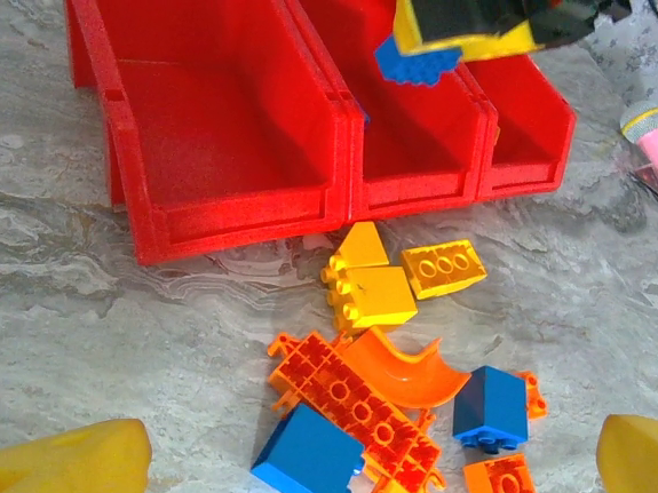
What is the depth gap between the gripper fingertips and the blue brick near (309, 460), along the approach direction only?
About 77 mm, forward only.
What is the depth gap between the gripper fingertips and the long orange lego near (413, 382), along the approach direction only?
About 147 mm, forward only.
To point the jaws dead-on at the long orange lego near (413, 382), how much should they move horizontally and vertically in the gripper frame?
Move the gripper 26 mm to the right and 103 mm down.
